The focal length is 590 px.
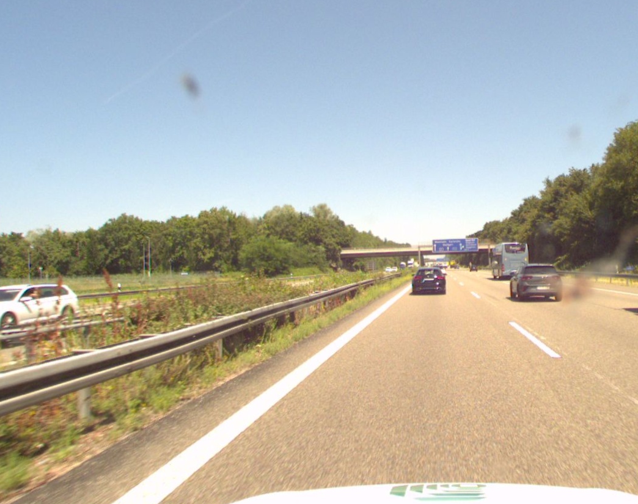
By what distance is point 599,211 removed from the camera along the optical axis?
54.3m

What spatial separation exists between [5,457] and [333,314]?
540 inches

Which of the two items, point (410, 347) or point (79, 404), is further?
point (410, 347)

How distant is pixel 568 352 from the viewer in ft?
31.2

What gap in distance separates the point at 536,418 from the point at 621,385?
203cm

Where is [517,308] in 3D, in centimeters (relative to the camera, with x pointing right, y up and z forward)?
(694, -193, 1954)

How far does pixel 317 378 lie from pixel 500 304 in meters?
15.3

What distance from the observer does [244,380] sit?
8.25 metres

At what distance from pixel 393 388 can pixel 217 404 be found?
2049mm

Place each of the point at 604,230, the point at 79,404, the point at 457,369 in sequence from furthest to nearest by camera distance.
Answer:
1. the point at 604,230
2. the point at 457,369
3. the point at 79,404

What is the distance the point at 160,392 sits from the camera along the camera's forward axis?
7.04m

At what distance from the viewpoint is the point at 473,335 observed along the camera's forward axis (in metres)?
12.3

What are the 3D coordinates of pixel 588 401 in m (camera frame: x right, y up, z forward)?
(2.96, -1.62, 6.02)

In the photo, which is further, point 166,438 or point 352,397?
point 352,397

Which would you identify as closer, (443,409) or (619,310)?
(443,409)

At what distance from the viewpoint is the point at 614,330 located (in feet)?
40.6

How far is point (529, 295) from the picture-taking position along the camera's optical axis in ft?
69.6

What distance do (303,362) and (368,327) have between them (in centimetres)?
550

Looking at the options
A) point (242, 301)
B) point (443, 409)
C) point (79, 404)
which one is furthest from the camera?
point (242, 301)

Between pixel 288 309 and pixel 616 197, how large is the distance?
50527 millimetres

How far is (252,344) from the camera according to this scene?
38.0 feet

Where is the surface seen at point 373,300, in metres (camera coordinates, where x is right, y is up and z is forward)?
(2.67, -2.17, 26.87)

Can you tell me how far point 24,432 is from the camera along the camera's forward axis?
5362 millimetres
